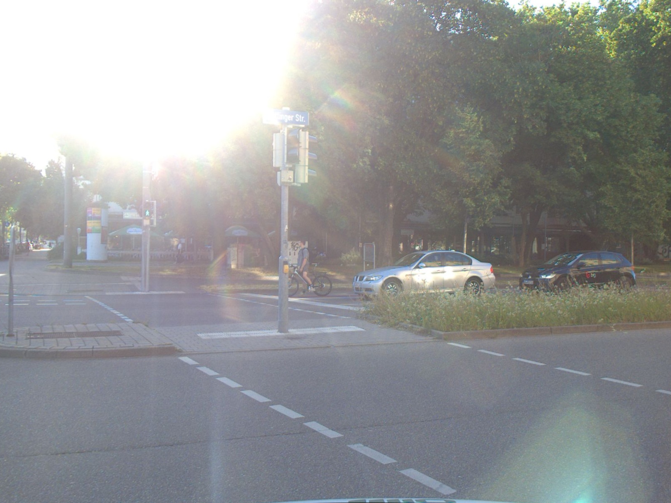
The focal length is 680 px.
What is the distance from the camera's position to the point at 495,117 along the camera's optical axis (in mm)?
36489

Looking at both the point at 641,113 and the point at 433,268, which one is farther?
the point at 641,113

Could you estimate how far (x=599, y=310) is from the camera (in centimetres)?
1192

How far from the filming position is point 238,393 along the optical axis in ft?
22.4

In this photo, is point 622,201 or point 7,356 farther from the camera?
point 622,201

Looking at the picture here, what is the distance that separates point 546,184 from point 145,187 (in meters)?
20.0

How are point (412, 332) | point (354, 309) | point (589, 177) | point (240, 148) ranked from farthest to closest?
point (589, 177) > point (240, 148) > point (354, 309) > point (412, 332)

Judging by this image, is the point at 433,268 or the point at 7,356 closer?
the point at 7,356

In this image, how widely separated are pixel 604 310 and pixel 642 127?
25.7m

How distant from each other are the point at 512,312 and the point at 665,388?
12.4ft

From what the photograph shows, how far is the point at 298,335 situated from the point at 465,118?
831 inches

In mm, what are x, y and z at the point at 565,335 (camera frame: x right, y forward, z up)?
(3765, 10954, -1315)

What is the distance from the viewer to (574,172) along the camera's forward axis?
33528 millimetres

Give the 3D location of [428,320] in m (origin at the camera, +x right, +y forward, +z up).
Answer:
(1.52, 10.92, -1.07)

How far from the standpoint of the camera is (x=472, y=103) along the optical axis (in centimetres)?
3207

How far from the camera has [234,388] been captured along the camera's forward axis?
23.2 feet

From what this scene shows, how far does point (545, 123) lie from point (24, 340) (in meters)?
34.3

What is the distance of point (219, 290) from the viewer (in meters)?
25.4

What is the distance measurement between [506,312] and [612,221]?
2527cm

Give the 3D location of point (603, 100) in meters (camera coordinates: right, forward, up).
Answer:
(13.59, 33.71, 7.28)

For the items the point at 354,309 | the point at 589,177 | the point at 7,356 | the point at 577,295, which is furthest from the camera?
the point at 589,177

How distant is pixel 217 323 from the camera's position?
1256cm

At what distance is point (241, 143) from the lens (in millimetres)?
28227
